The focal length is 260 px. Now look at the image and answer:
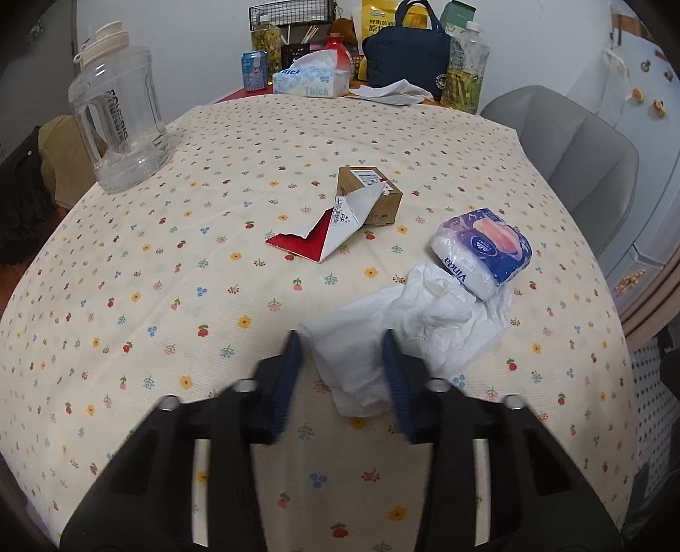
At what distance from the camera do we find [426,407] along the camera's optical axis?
0.071 meters

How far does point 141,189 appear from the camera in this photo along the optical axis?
229 mm

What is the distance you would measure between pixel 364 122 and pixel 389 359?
349mm

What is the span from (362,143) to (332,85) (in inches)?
9.10

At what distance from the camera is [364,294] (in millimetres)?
149

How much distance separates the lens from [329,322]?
0.134 metres

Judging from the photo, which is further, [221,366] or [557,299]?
[557,299]

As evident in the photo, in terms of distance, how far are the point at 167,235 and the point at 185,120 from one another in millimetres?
379

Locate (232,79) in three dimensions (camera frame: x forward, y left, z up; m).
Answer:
(0.739, 0.412, 0.738)

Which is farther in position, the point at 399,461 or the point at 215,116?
the point at 215,116

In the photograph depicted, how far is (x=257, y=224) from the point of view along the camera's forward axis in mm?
185

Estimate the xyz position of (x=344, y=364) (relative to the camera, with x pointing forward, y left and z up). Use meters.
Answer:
(0.119, -0.002, -0.044)

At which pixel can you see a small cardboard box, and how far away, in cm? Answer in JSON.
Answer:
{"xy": [384, 210], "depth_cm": 17.6}

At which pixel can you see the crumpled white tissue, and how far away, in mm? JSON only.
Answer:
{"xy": [408, 327], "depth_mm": 128}

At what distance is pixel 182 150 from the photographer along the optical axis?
0.937 ft

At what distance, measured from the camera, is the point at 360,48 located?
610 millimetres

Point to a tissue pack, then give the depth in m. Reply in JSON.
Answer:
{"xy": [483, 251], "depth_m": 0.144}

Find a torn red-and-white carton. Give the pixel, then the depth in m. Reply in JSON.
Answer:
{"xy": [327, 227], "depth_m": 0.162}

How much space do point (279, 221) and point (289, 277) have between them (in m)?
0.054

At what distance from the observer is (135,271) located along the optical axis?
15.4 centimetres

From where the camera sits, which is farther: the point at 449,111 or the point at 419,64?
the point at 419,64
